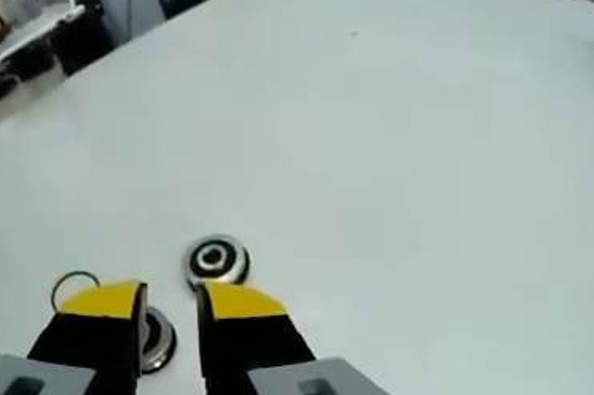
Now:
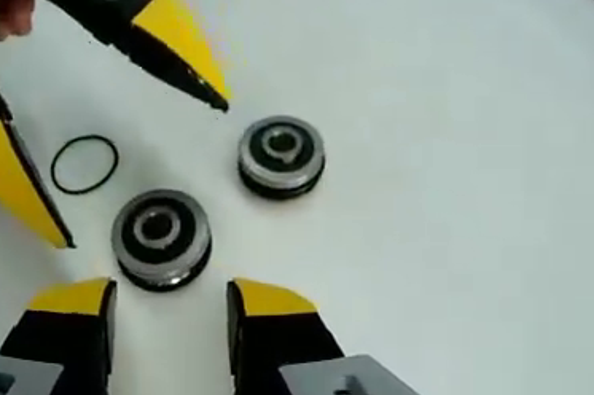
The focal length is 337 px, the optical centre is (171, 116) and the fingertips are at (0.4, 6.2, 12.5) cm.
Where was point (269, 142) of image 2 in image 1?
[203, 259]
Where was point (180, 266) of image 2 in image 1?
[154, 355]
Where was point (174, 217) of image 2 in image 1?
[145, 324]
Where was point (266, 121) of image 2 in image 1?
[201, 242]
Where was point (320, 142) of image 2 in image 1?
[242, 249]
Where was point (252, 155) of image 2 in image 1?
[192, 271]
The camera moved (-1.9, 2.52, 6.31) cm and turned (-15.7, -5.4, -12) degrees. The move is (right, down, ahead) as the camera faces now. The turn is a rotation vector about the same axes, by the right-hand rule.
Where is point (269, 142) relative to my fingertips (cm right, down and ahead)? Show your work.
Match in image 1: (203, 259)
Lens distortion: small
Without the rotation = (203, 259) rotated by (15.7, 5.4, 12) degrees = (212, 167)
Shift in x = 212 − 269 = -57 px
Pixels from centre = 212 − 171 = 41 px
Depth = (focal length × move right − pixels from centre × move ahead) / shift = (337 × (-1.9) − 41 × 6.31) / (-57) = (-640.3 − 258.71) / (-57) = -899.01 / (-57) = 15.8 cm
Right of the camera ≈ 4.8 cm
Down from the camera ≈ 1.3 cm
Offset = (right, down, depth) − fingertips = (4.8, 1.3, 15.8) − (0.4, 6.2, 12.5) = (4.4, -4.9, 3.3) cm
Would the fingertips close on that exact spot? no
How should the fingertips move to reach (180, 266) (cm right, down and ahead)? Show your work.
Match in image 1: (154, 355)
Lens distortion: too large to triangulate
Estimated depth ≈ 12.0 cm
Right of the camera ≈ 0.3 cm
Down from the camera ≈ 5.7 cm
Offset = (right, down, depth) − fingertips = (0.3, 5.7, 12.0) − (0.4, 6.2, 12.5) = (-0.1, -0.5, -0.5) cm
Would the fingertips close on that exact spot? yes
